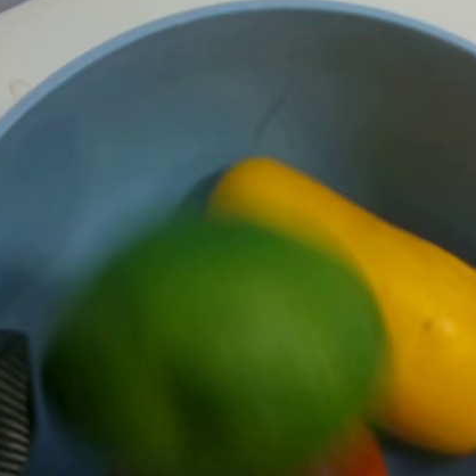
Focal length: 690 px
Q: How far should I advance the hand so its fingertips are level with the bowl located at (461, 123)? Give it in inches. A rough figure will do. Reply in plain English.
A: Only counting the approach direction, the bowl located at (461, 123) is forward of the fingertip plane by 3 in.
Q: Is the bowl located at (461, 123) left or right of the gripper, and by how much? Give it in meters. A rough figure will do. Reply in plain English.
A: The left/right gap between the gripper fingers and the bowl located at (461, 123) measures 0.06 m right.
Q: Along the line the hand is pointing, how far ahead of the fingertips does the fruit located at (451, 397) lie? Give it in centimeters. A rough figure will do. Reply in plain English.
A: The approach depth from the fingertips to the fruit located at (451, 397) is about 3 cm.
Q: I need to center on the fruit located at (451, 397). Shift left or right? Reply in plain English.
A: In this image, the fruit located at (451, 397) sits on the gripper's right.
